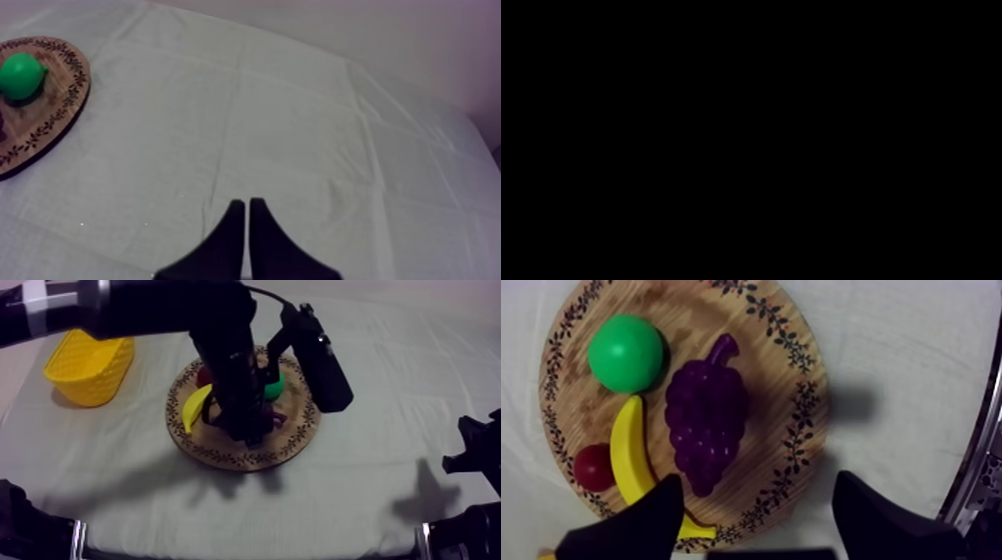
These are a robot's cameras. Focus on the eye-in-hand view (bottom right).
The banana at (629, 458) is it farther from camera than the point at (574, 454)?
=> No
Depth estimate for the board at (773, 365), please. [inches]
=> It's 9.5in away.
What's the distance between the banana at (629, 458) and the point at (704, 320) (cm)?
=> approx 14.5cm
